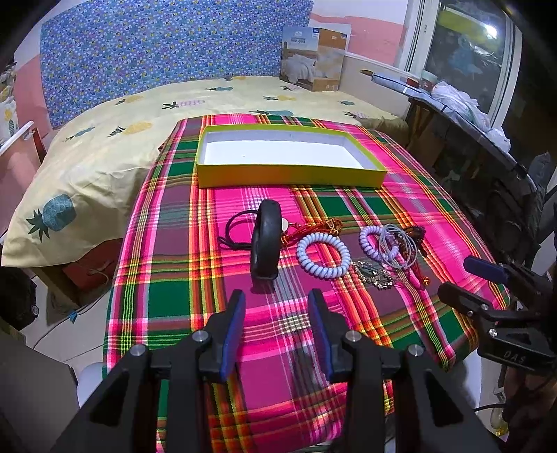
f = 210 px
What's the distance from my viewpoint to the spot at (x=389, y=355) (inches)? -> That's 2.7 inches.
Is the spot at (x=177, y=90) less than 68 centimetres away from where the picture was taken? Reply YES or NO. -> NO
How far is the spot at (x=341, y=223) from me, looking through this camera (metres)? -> About 0.239 metres.
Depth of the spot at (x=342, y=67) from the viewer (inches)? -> It's roughly 46.3 inches from the lens.
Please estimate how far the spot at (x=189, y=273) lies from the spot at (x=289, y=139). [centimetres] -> ~31.4 centimetres
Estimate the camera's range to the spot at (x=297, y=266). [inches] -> Its depth is about 7.9 inches.
